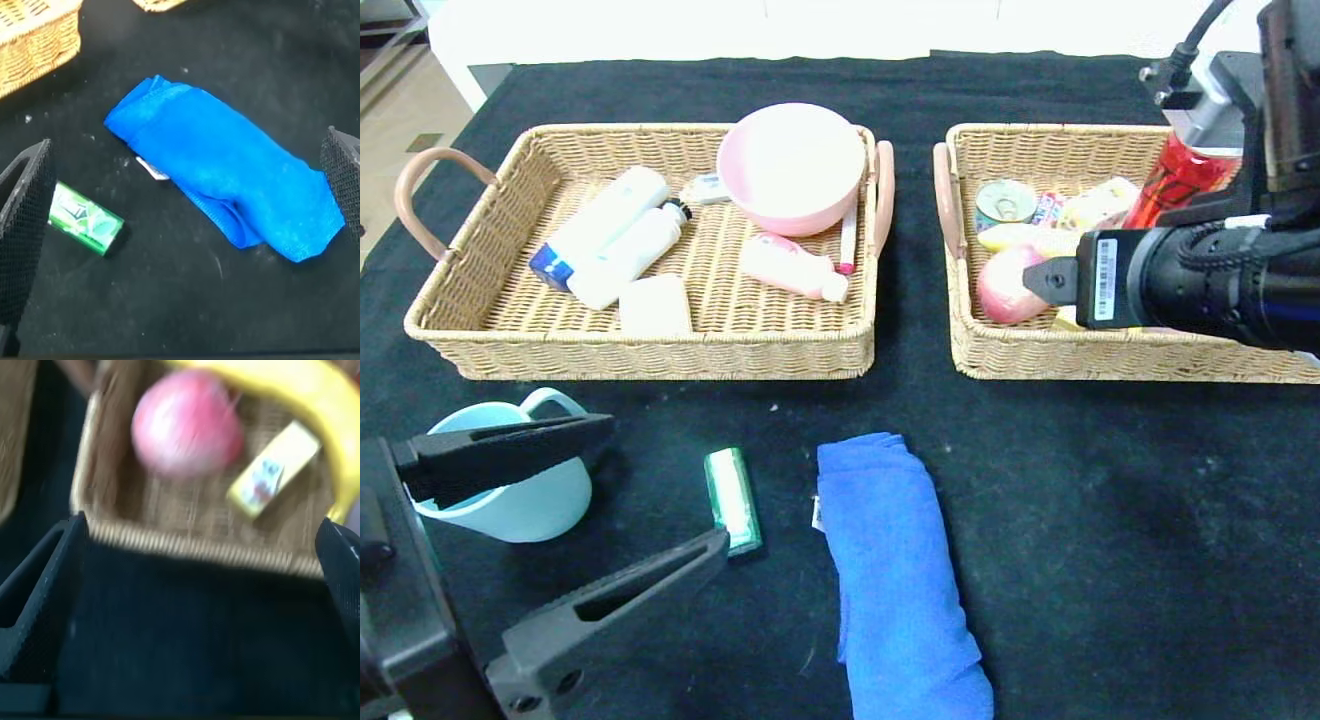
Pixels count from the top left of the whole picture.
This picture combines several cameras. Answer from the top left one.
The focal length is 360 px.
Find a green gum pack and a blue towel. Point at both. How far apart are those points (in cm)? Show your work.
Green gum pack: pixel (83, 219), depth ≈ 26.6 cm
Blue towel: pixel (233, 177), depth ≈ 26.9 cm
Difference in the image plane ≈ 11.6 cm
Depth difference = 26.9 − 26.6 = 0.3 cm
Straight-line distance = √(difference in the image plane² + depth difference²) = √(11.6² + 0.3²) = 11.6 cm
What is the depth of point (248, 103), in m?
0.364
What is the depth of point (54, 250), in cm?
27.1
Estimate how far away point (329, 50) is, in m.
0.419
